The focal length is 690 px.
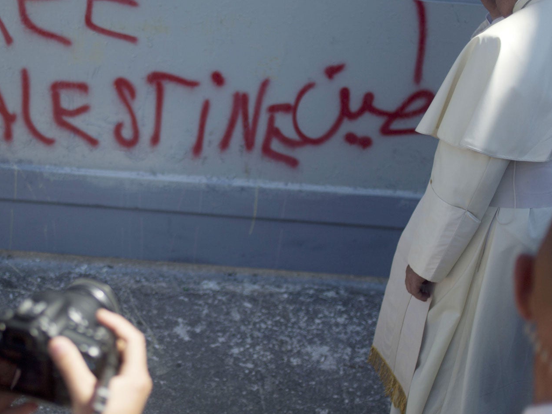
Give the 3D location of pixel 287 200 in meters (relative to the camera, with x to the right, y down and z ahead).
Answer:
(0.06, -0.03, 3.75)

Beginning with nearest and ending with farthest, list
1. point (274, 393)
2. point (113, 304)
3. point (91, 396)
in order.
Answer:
point (91, 396) → point (113, 304) → point (274, 393)

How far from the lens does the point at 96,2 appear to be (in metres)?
3.37

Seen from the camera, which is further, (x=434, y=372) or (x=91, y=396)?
(x=434, y=372)

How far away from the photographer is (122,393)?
0.92 m

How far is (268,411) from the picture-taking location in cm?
277

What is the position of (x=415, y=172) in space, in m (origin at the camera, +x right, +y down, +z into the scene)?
(0.74, -0.19, 3.80)

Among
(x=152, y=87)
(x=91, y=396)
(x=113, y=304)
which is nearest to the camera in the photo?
(x=91, y=396)

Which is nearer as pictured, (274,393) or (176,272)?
(274,393)

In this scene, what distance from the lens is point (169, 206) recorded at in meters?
3.70

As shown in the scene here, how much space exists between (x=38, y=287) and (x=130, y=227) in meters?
0.58

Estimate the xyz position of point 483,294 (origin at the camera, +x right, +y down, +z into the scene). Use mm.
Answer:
(591, 252, 2056)

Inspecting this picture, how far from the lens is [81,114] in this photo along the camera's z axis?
11.7ft

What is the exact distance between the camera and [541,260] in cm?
97

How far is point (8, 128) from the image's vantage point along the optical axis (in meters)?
3.54

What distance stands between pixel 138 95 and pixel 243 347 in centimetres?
140

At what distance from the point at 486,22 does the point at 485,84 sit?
61 cm

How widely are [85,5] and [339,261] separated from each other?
1907 millimetres

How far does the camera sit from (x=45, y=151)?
142 inches

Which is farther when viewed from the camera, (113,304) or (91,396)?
(113,304)

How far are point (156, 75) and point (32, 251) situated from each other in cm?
121

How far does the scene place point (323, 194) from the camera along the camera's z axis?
3.75m

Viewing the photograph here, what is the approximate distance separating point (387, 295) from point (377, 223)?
1397 mm
